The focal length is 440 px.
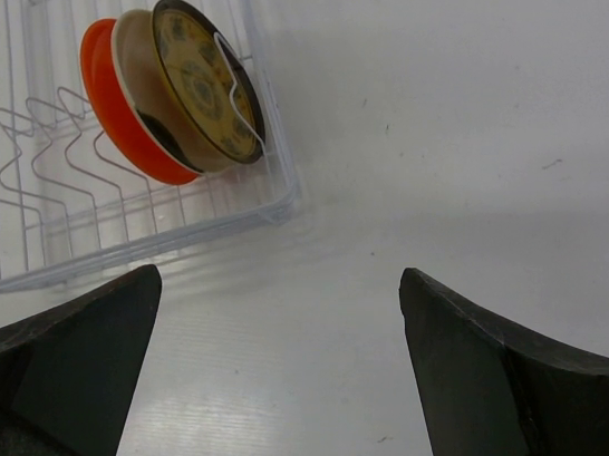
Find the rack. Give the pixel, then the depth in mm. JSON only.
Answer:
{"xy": [39, 165], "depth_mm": 467}

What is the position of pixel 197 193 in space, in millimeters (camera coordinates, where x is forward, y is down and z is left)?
(432, -34, 106)

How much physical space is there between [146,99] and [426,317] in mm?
270

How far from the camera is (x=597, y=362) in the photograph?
0.239ft

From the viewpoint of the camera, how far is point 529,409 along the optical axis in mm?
68

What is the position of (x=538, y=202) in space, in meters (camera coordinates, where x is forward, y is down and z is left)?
(0.387, -0.023, -0.205)

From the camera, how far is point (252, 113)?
16.35 inches

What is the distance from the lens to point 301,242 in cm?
40.9

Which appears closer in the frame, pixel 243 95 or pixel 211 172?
pixel 211 172

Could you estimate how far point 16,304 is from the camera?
0.437 meters

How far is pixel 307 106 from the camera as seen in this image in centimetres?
43.8

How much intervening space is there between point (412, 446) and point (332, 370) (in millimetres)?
87

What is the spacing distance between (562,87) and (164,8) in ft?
1.176

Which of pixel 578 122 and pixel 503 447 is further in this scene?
pixel 578 122

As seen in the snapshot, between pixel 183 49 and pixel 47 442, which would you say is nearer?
pixel 47 442

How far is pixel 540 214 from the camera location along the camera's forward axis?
0.385 meters

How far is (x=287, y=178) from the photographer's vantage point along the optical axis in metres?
0.419

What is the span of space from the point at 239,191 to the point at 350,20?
0.700 ft
